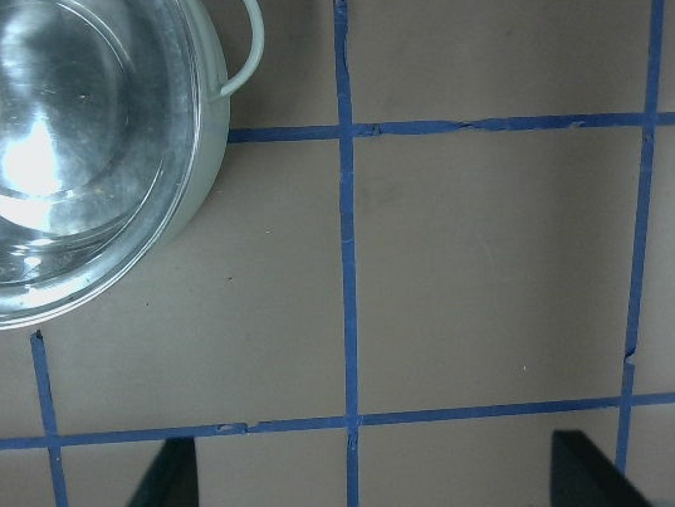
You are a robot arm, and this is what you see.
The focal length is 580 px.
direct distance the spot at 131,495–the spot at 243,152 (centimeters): 30.0
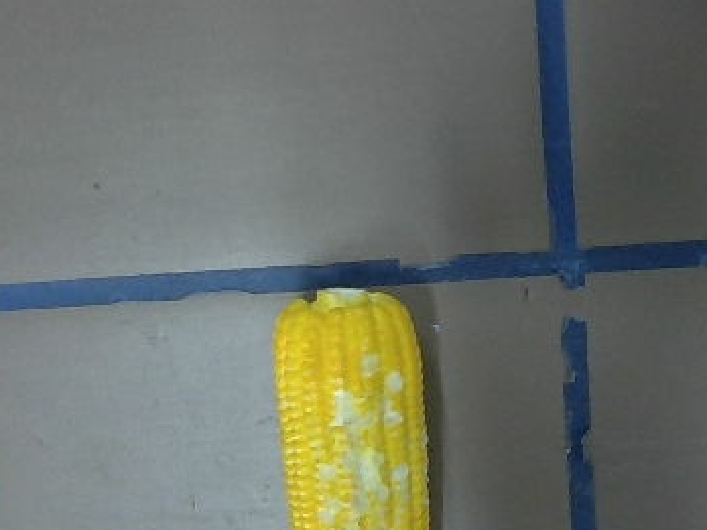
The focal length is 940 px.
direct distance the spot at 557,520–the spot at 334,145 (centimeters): 16.8
